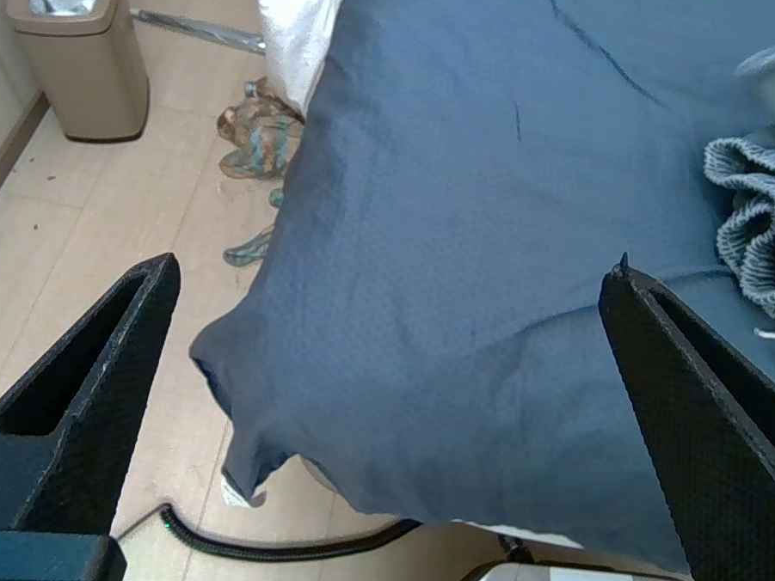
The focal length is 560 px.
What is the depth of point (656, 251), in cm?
43.2
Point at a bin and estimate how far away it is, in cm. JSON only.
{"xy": [83, 51], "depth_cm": 100.6}
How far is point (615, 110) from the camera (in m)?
0.508
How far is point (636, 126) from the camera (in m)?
0.503
